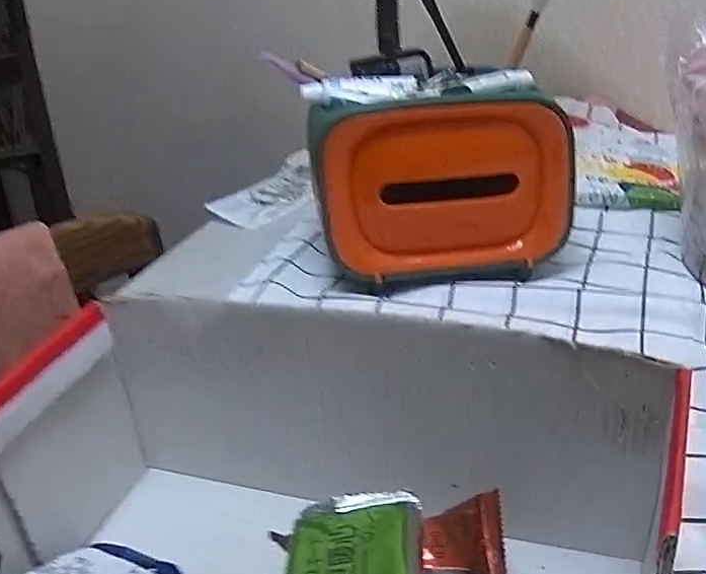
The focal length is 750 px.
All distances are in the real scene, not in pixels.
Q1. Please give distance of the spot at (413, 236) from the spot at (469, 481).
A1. About 10.1 inches.

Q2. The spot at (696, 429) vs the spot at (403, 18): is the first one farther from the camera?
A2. No.

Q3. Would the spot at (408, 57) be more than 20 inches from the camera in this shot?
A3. Yes.

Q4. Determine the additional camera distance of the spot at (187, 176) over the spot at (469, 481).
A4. About 31.4 inches.

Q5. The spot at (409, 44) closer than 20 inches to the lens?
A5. No.

